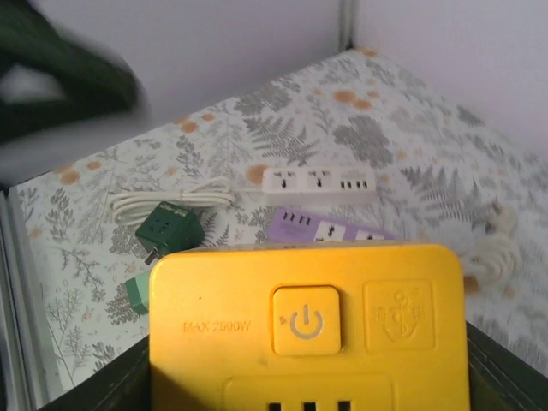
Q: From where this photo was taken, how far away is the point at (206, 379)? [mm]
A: Around 65mm.
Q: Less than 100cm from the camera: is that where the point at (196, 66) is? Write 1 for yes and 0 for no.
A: 1
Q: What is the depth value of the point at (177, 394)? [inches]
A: It's roughly 2.6in from the lens.
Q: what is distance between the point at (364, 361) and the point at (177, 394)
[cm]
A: That's roughly 3.3cm.
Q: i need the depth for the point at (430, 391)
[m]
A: Maybe 0.061m.
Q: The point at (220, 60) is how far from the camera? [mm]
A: Close to 705mm.
